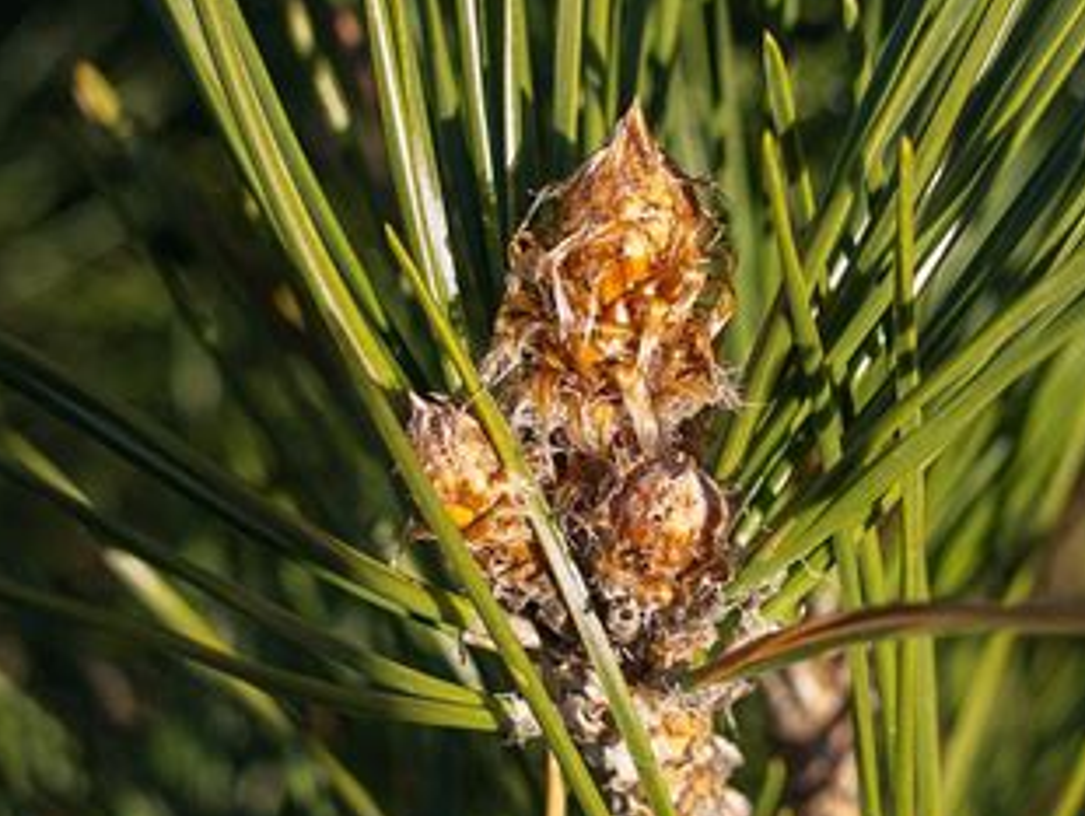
Tell me the distance from the camera to the bud at [614, 302]. Answer: Close to 21.9 cm.
Find the depth of the point at [666, 520]. Answer: I'd say 21.6 cm.
Estimate the camera's range to the point at [768, 404]. Answer: The depth is 22.1 cm.
need distance the point at [666, 520] to the bud at [614, 302] Answer: Roughly 1.4 cm.
Compute the depth of the point at [474, 243] in camera coordinates. Answer: Around 23.0 cm.
Find the depth of the point at [519, 386]. Answer: Approximately 22.3 cm.
how far is it the point at [768, 404] to the point at [519, 386] Answer: 1.5 cm
